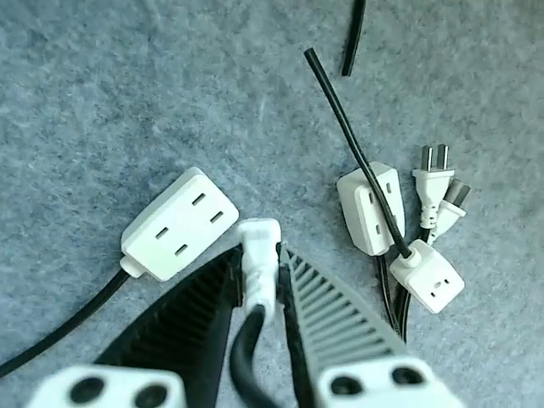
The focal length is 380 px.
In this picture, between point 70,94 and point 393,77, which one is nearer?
point 70,94

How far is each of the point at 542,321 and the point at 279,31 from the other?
36.9 cm

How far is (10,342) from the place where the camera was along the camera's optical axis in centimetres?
17.4

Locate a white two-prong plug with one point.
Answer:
(257, 236)

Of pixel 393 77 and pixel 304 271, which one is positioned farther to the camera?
pixel 393 77

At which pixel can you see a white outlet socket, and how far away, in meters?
(178,223), 0.179 meters

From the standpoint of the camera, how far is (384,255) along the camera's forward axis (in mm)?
256

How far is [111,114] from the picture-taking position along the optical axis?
16.5cm

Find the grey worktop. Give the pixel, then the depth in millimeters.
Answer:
(102, 86), 160 millimeters

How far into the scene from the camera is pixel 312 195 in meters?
0.223

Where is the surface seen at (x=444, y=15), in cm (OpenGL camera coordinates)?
(9.9, 10.8, -22.1)

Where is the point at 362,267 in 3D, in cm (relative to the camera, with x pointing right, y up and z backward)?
(6.0, -4.2, -25.6)

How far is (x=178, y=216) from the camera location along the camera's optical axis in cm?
17.9

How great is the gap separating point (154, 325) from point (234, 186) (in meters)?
0.114

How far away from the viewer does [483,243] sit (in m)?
0.294

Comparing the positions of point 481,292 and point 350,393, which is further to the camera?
point 481,292

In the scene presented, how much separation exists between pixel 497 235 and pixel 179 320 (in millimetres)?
283

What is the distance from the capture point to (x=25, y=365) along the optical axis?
0.590ft

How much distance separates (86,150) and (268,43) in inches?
3.79

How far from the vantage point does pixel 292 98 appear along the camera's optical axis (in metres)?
0.197

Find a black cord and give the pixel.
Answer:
(348, 137)

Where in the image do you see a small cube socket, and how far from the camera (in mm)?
(430, 280), 242 mm
